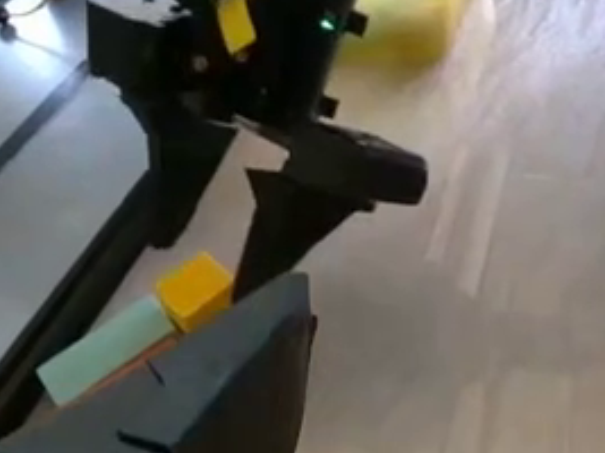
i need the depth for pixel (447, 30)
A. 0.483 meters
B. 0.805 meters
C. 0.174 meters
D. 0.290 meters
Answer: A
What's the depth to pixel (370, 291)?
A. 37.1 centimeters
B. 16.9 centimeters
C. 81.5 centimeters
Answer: A
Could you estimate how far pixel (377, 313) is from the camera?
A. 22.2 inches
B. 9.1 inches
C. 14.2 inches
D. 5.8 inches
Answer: C
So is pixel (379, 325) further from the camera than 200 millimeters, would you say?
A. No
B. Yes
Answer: B
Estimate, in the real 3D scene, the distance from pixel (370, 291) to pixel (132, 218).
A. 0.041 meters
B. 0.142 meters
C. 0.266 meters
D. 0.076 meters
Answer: B
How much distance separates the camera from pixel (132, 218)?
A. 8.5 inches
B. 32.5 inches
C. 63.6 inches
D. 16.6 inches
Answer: D
